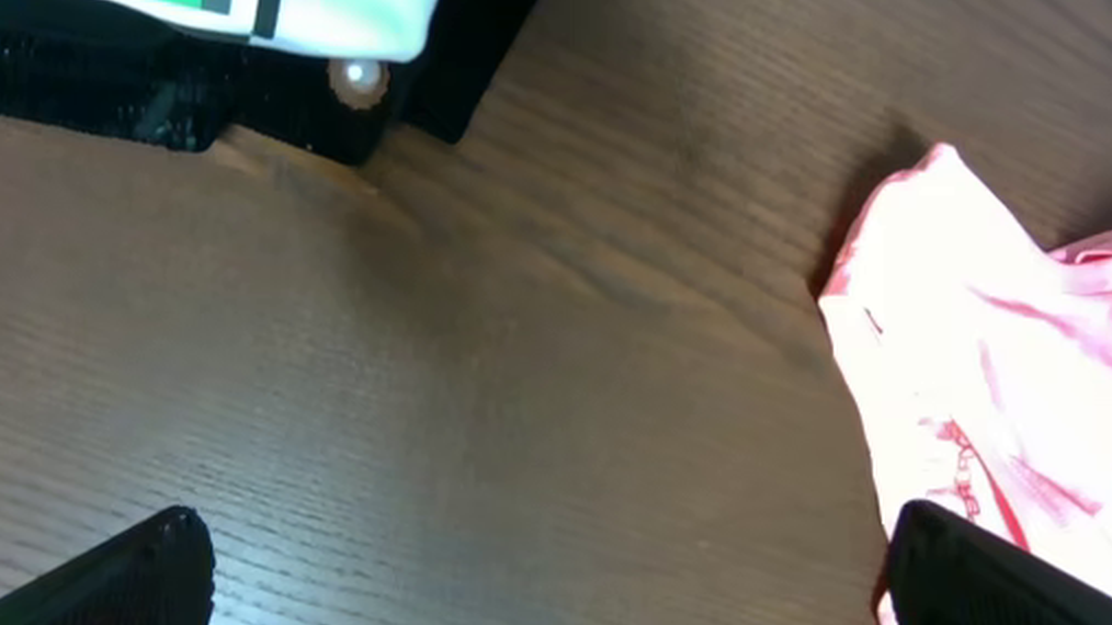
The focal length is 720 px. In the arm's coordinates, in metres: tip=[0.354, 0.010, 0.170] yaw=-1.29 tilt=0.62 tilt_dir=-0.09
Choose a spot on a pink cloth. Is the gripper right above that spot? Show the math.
Pink cloth: at (1036, 362)
Spot straight below the gripper: (414, 429)
Offset right in the image: about 0.279 m
Offset up in the image: about 0.029 m
Image right, in the arm's axes = (cos(yaw), sin(yaw)) = (cos(-1.29), sin(-1.29)) = (0.277, -0.961)
Image up, in the arm's axes = (-sin(yaw), cos(yaw)) = (0.961, 0.277)
Move = offset right * image right + offset up * image up = 0.279 * (0.277, -0.961) + 0.029 * (0.961, 0.277) = (0.105, -0.260) m
New position = tip + move = (0.354, 0.010) + (0.105, -0.260) = (0.459, -0.250) m
Distance to move = sqrt(0.105^2 + (-0.260)^2) = 0.280 m
Lined up (within 0.02 m)? 0.280 >= 0.02, so no
